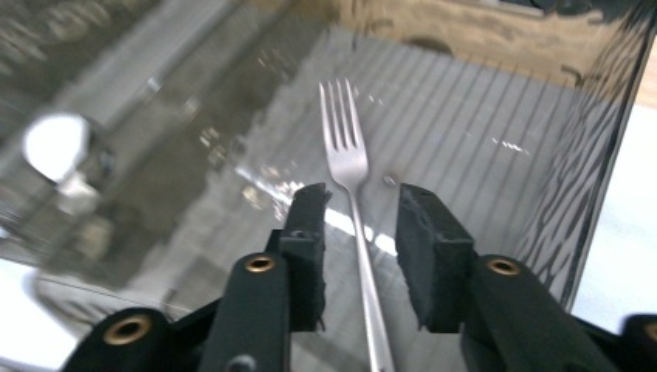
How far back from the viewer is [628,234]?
0.166 m

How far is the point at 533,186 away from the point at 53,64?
13.37 inches

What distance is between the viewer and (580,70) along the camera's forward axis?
0.208 metres

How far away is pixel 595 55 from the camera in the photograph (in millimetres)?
199

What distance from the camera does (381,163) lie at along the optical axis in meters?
0.205

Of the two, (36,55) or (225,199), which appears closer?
(225,199)

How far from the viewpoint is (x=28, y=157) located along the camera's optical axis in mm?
228

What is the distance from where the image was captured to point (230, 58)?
0.249 m

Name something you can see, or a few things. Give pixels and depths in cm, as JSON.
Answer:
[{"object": "steel fork", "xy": [346, 151], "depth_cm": 20.8}]

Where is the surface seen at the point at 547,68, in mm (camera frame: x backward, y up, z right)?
(-216, 76, 142)

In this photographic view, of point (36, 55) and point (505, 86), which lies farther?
point (36, 55)

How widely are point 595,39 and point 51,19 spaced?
358mm

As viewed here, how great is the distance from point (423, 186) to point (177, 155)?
0.525 ft

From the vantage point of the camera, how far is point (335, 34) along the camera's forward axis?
263 millimetres

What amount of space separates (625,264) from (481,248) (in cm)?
6.4

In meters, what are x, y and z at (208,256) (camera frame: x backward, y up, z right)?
(-0.193, -0.041, -0.069)

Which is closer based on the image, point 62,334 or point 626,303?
point 626,303

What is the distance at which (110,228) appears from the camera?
20.3 cm
